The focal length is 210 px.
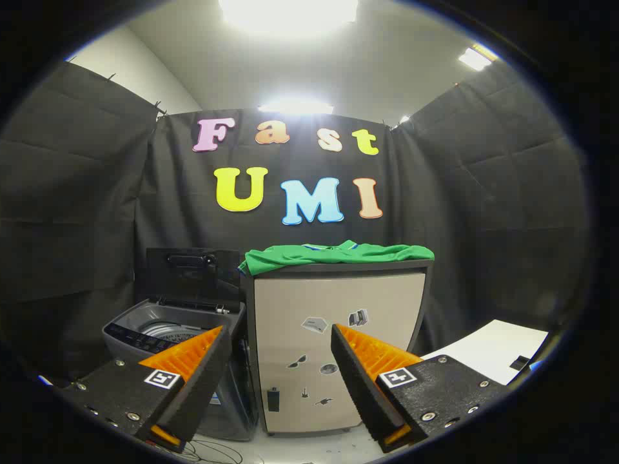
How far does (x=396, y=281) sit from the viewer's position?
1.299 ft

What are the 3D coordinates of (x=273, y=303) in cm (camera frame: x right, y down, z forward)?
(-6.5, 15.4, 37.4)

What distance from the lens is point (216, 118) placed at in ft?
4.075

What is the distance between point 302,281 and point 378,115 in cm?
332.5

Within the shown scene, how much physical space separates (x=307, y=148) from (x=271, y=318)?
1.268 meters

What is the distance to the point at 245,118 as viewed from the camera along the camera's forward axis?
1302 millimetres

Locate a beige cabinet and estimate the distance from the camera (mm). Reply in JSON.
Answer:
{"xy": [320, 349], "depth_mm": 384}

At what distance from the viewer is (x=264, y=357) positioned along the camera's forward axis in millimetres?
371

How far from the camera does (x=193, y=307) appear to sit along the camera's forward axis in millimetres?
608

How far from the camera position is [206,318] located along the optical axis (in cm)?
57.2

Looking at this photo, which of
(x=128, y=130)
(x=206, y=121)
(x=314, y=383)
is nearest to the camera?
(x=314, y=383)

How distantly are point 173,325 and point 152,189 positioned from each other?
0.918 meters

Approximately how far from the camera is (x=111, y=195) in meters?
0.732

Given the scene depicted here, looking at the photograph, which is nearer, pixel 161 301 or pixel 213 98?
pixel 161 301

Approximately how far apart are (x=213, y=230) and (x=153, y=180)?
0.548 meters

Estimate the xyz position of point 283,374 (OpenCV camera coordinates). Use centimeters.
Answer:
(-4.9, 36.9, 37.4)

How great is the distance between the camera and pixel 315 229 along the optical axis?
1224 millimetres
